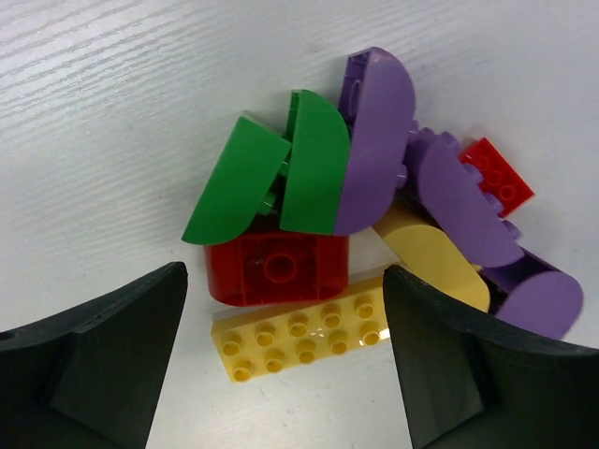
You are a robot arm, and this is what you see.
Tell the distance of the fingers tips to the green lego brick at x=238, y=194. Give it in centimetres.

4.1

